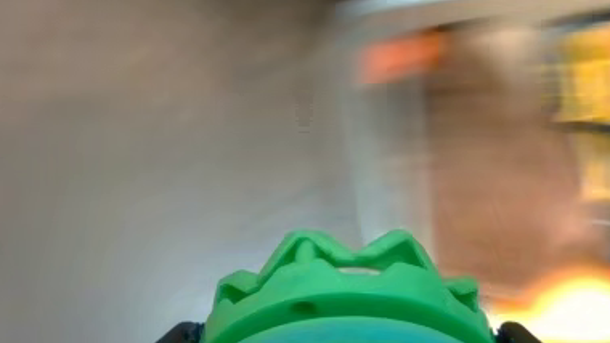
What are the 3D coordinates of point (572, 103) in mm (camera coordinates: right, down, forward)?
(124, -32, 234)

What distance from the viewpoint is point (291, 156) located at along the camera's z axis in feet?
0.874

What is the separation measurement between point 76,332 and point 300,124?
0.492 ft

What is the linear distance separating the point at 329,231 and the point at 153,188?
3.56 inches

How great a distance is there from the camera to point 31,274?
0.846ft

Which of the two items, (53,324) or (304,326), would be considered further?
(53,324)

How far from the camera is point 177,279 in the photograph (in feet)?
0.866

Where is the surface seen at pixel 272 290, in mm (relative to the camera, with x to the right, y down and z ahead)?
(-5, 18, 78)

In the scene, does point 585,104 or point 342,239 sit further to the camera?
point 342,239

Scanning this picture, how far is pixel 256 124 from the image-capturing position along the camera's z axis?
0.866 feet

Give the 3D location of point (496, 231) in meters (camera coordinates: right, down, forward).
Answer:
(0.097, 0.030, 0.258)

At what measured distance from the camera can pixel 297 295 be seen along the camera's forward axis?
0.074 m

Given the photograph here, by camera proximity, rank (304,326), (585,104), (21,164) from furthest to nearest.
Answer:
1. (21,164)
2. (585,104)
3. (304,326)

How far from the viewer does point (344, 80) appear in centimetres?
26.7

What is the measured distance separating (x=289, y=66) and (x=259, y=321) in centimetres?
20.3

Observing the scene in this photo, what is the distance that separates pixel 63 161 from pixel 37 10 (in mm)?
72

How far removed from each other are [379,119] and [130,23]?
13.1 centimetres

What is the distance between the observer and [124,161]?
0.259 m

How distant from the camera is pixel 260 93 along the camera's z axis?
264mm

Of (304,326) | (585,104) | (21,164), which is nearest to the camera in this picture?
(304,326)

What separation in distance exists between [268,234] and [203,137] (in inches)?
2.32

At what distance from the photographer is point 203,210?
26.4 centimetres

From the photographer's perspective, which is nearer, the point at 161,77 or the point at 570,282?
the point at 570,282
